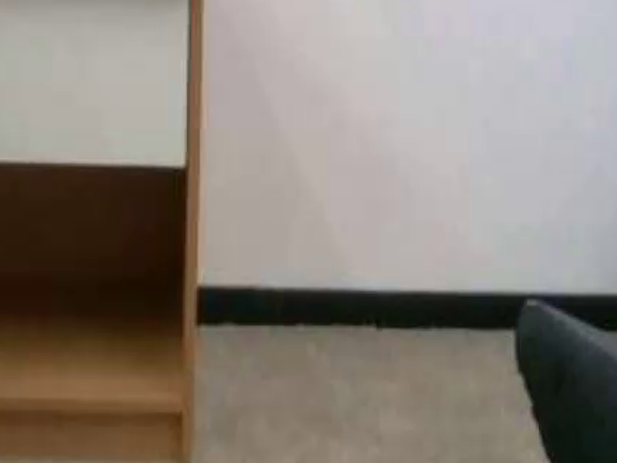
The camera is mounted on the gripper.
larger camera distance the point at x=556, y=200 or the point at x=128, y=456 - the point at x=556, y=200
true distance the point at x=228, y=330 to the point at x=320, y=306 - 0.153 meters
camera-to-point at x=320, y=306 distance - 1.148 meters
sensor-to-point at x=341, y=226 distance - 1.131 meters
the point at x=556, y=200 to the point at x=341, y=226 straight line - 0.340 meters
